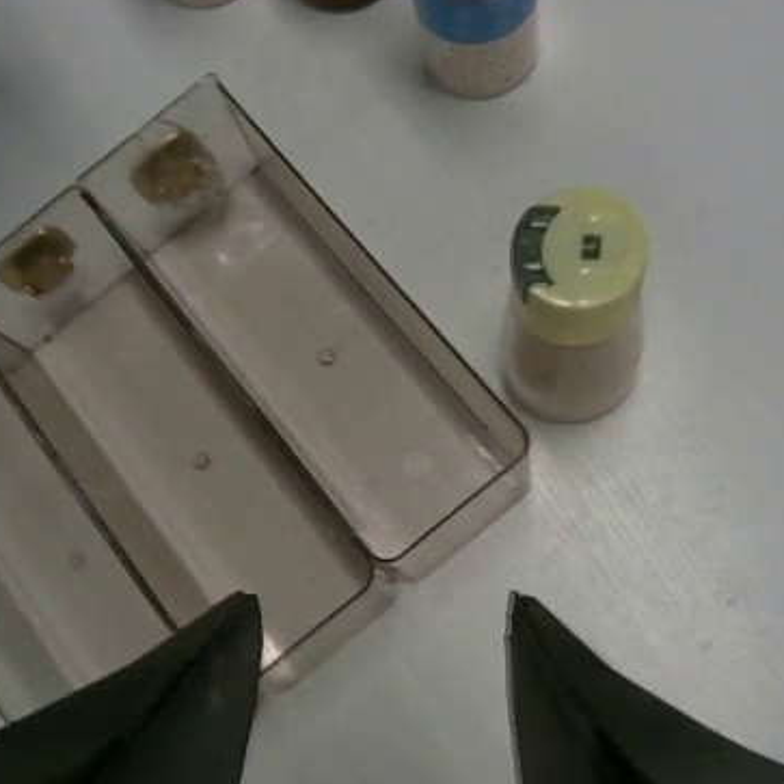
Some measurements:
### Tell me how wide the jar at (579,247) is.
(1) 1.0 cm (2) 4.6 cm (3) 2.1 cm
2

